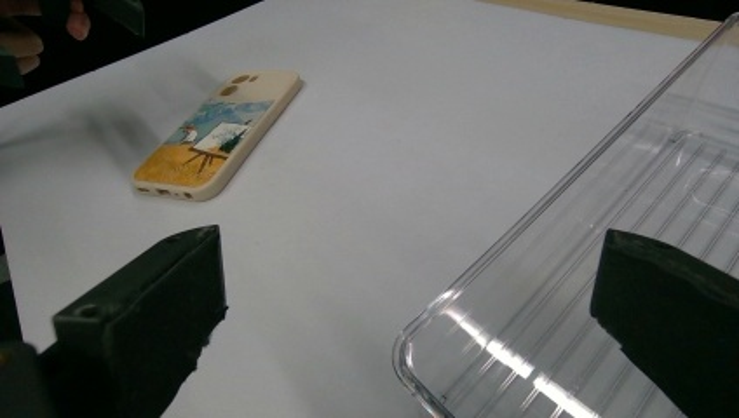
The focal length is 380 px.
### Please give distance of the spot at (410, 338) from the spot at (223, 391). In centimetres, please. Format: JSON
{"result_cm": 10}

### I need to know which of the spot at (678, 148) and the spot at (586, 391) is farther from the camera. Format: JSON
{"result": "spot at (678, 148)"}

### Find the depth of the spot at (443, 173). In centimetres, please. Format: JSON
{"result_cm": 25}

### Say the depth of the spot at (223, 391). In centimetres, please. Format: JSON
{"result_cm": 18}

### Give the depth of the spot at (422, 256) relative to the camera. In centimetres, please. Format: JSON
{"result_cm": 21}

